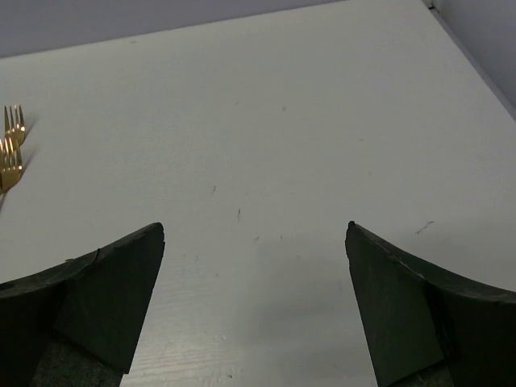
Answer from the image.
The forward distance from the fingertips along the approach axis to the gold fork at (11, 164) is 15.1 cm.
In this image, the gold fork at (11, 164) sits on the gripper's left.
